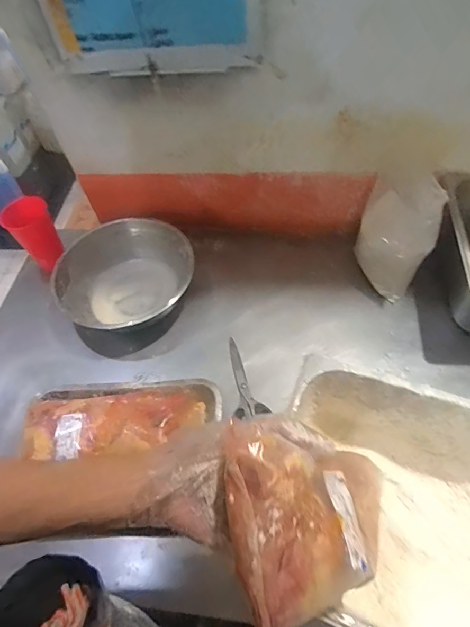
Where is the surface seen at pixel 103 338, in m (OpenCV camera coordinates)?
(-0.236, 0.045, 0.736)

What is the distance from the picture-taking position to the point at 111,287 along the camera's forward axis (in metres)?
0.80

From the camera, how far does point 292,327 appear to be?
2.426ft

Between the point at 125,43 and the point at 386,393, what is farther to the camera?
the point at 125,43

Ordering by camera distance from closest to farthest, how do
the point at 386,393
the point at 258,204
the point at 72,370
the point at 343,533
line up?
the point at 343,533 → the point at 386,393 → the point at 72,370 → the point at 258,204

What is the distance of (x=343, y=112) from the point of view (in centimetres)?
65.1

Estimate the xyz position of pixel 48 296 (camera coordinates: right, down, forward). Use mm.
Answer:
(-350, -32, 771)

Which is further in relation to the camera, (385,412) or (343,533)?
(385,412)

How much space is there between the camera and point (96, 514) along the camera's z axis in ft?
1.08

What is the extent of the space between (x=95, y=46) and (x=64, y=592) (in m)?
0.67

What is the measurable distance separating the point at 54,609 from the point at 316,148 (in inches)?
27.30

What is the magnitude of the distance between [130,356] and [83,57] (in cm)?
47.1

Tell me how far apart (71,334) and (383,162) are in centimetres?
62.8

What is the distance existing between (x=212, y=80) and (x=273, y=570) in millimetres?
632

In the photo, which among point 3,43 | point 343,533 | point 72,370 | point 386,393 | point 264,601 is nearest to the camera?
point 264,601

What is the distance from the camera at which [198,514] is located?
0.33m

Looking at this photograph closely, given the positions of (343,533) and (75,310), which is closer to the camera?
(343,533)

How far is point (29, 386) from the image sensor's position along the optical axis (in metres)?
0.72

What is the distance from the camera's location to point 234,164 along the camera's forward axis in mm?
736

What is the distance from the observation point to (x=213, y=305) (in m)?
0.76

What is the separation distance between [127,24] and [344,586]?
2.273 feet

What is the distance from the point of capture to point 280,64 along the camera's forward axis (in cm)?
58.7

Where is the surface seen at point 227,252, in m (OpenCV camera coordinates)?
(-0.017, -0.133, 0.895)
